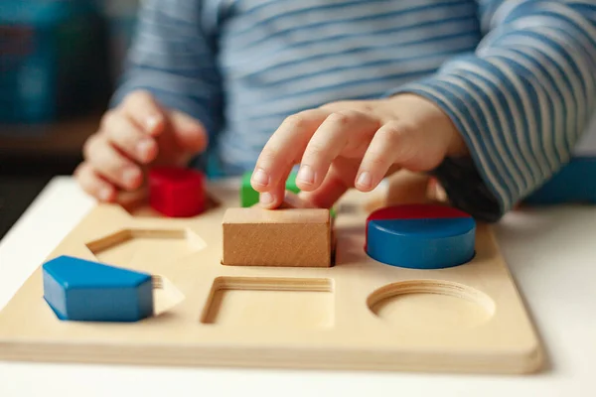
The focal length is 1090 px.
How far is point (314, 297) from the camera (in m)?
0.552
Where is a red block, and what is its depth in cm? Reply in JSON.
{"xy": [177, 192], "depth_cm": 66.8}
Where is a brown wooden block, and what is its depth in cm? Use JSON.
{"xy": [277, 237], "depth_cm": 57.3}
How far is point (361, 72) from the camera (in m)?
0.820
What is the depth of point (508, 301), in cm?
53.8
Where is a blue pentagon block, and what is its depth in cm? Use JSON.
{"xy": [96, 291], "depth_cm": 51.3}
